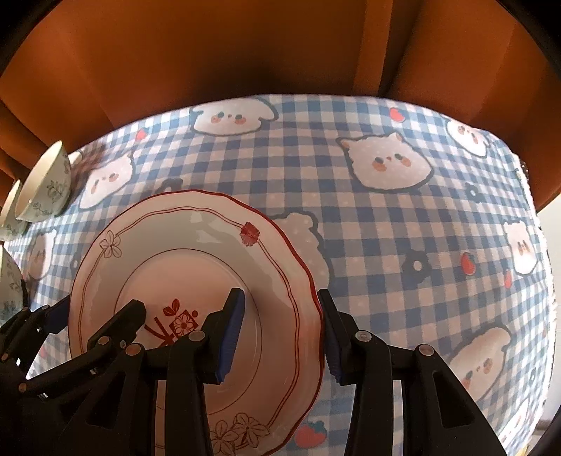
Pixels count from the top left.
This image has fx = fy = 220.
**Question:** Looking at this photo, what's the depth of the blue-and-white cloth at <385, 228>, in millimetres? Leave out the unit.
**Answer:** 163

**Question:** please estimate depth for the white plate at <196, 238>
In millimetres, please. Leave out the unit.
**Answer:** 131

**Question:** How far off is the white plate at <196, 238> from the blue-and-white cloth at <385, 228>, in millimetres? Leave out the unit.
**Answer:** 145

**Question:** What depth does the camera see the surface at <274, 283> at, in millimetres? Leave out the unit.
**Answer:** 108

